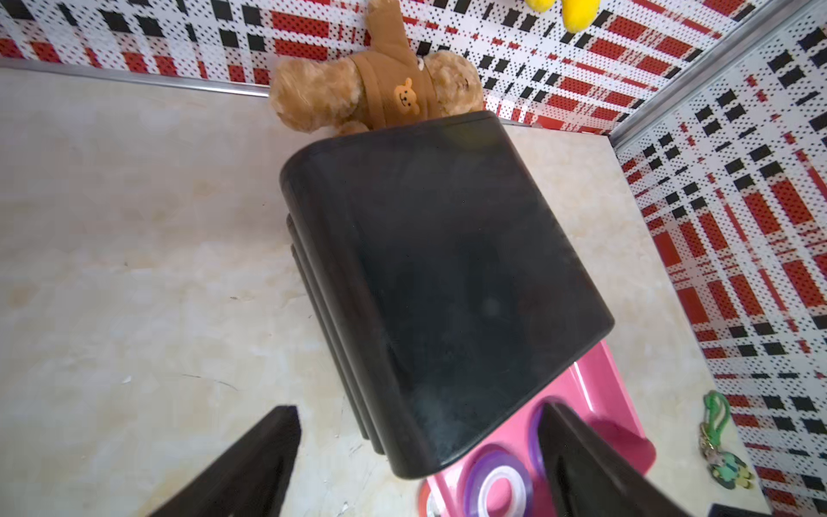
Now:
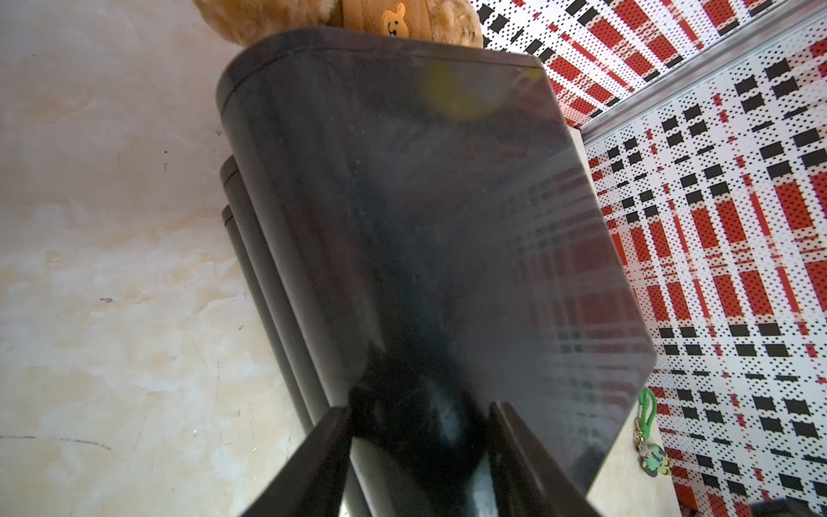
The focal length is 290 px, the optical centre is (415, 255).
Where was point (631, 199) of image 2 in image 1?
[675, 194]
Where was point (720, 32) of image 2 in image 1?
[736, 19]
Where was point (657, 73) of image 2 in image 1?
[677, 69]
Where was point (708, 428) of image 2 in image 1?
[810, 441]
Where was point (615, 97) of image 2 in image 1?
[639, 99]
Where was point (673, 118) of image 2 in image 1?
[707, 107]
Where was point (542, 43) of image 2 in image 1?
[545, 70]
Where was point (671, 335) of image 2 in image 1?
[744, 334]
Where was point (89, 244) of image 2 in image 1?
[224, 264]
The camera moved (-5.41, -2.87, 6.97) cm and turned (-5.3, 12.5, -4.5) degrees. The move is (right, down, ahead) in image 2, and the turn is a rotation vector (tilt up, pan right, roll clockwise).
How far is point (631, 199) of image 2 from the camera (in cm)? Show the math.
In image 1: (675, 194)
Lens distortion: small
Without the rotation = (675, 194) rotated by (5.3, -12.5, 4.5) degrees = (586, 192)
Shift in x = 586 − 631 = -45 px
Pixels from centre = 586 − 415 = 171 px
Depth = (focal length × move right − pixels from centre × move ahead) / shift = (290 × (-5.41) − 171 × 6.97) / (-45) = (-1568.9 − 1191.87) / (-45) = -2760.77 / (-45) = 61.4 cm
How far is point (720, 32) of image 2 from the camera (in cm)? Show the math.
In image 1: (736, 19)
Lens distortion: small, but non-square pixels can throw off triangulation
Depth ≈ 45.5 cm
